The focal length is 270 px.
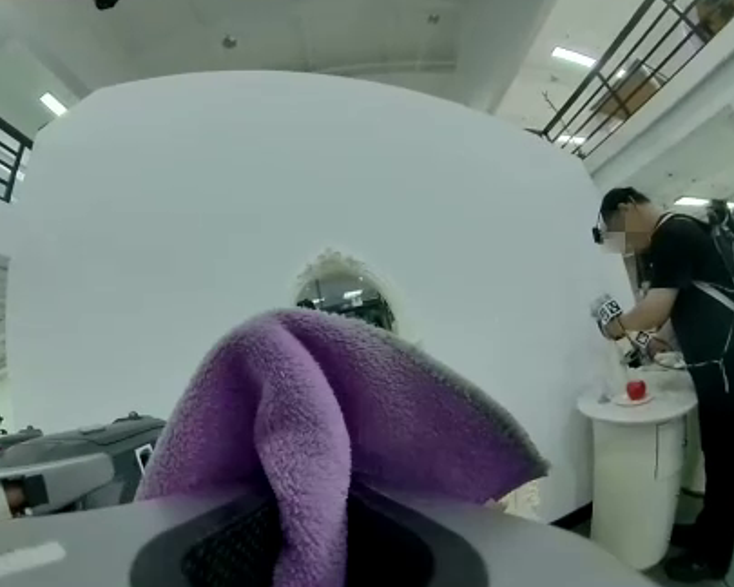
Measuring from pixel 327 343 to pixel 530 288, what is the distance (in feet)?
4.733

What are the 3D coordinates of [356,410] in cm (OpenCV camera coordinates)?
(-0.3, 4.2, 9.4)

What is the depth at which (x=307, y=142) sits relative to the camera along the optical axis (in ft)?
4.487

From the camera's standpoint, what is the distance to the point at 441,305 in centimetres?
119.5

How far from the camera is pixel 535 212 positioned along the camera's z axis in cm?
143.9

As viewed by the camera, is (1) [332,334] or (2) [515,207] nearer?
(1) [332,334]

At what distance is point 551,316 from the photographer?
1.268 metres

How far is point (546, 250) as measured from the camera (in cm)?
137.5

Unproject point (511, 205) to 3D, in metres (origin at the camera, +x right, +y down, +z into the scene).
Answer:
(0.774, -0.478, 1.423)

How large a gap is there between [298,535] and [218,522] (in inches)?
1.10

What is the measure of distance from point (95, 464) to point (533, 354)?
146.4 cm

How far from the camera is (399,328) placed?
3.778ft

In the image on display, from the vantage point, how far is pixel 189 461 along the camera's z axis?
0.073m

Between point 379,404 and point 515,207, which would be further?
point 515,207

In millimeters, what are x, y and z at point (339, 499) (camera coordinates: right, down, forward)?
(-7, 65, 72)

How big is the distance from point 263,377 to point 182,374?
1186 millimetres

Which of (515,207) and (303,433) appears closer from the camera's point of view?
(303,433)

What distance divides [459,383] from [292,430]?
2.51 inches

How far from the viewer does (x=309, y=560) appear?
60mm

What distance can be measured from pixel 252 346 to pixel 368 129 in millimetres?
1640

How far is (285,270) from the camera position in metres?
1.144
